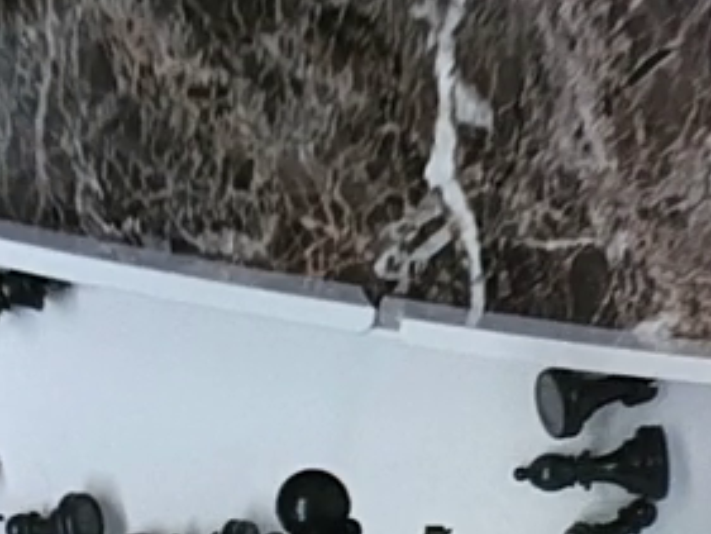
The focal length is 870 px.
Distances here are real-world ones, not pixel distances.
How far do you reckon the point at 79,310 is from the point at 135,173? 3.6 cm
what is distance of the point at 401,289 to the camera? 21.1 cm
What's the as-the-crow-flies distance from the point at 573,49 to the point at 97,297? 13.2 cm
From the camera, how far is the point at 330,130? 20.6 cm
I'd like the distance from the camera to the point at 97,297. 20.1 cm
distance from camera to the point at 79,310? 20.1 cm
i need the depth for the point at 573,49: 20.9 cm
